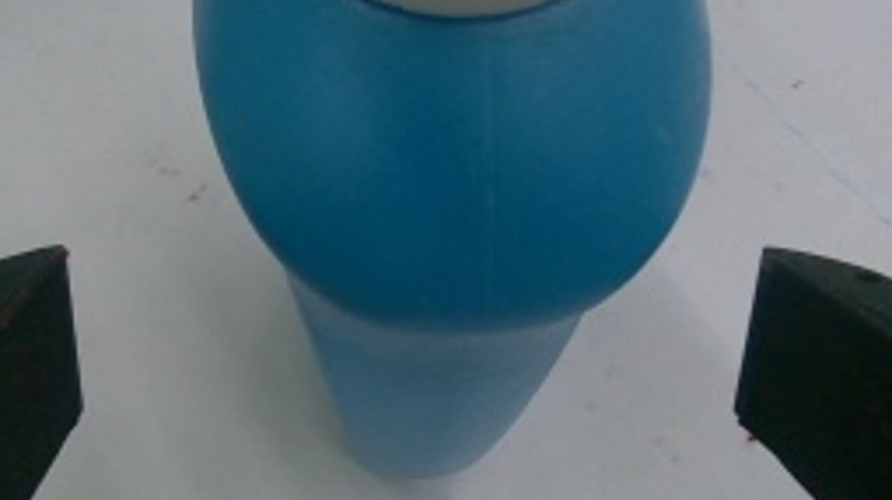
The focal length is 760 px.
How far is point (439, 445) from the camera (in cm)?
16.1
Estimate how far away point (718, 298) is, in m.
0.227
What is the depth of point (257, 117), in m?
0.070
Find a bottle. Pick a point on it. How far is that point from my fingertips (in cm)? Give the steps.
Where the fingertips would meet: at (395, 281), depth ≈ 11.2 cm
Bottle: at (452, 148), depth ≈ 6.3 cm
Ahead = object depth − fingertip depth = 6.3 − 11.2 = -4.9 cm
Right of the fingertips ≈ 0.1 cm
Down from the fingertips ≈ -1.4 cm
Total distance = √(ahead² + right² + down²) = √((-4.9)² + 0.1² + (-1.4)²) = 5.1 cm
